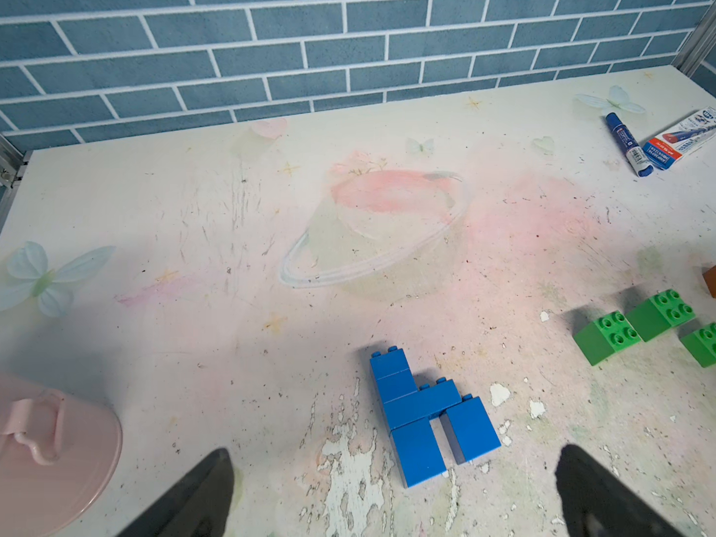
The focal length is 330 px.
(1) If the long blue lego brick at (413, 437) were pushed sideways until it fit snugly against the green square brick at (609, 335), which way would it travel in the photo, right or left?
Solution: right
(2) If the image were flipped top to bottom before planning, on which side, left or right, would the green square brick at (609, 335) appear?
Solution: right
